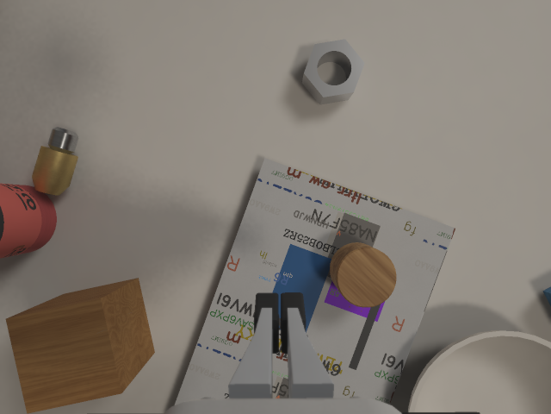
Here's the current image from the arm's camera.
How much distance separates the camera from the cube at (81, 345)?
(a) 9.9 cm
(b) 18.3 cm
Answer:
b
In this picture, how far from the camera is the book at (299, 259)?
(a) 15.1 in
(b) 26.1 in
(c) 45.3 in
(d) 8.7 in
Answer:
d
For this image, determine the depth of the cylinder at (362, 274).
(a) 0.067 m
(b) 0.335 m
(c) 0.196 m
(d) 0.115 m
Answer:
c
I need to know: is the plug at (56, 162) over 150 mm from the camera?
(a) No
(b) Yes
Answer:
b
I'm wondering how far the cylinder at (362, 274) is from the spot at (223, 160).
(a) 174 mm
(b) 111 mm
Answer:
b
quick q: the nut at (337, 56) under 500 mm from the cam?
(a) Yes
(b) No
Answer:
a
